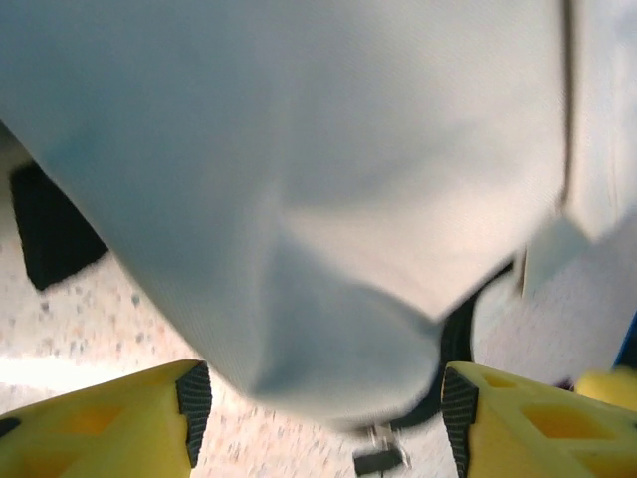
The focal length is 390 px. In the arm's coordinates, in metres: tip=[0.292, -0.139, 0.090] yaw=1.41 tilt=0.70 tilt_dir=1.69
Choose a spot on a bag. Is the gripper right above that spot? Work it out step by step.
Bag: pixel (329, 200)
Spot straight below the gripper: (196, 277)
Error right in the image: about 0.029 m
Error up in the image: about 0.035 m
Image right, in the arm's axes = (cos(yaw), sin(yaw)) = (cos(1.41), sin(1.41)) = (0.160, 0.987)
Image up, in the arm's axes = (-sin(yaw), cos(yaw)) = (-0.987, 0.160)
Move = error right * image right + error up * image up = 0.029 * (0.160, 0.987) + 0.035 * (-0.987, 0.160) = (-0.030, 0.034) m
Target = tip + move = (0.292, -0.139) + (-0.030, 0.034) = (0.262, -0.105) m
Length of the move = sqrt((-0.030)^2 + 0.034^2) = 0.045 m
Lined up (within 0.02 m)? 0.045 >= 0.02, so no
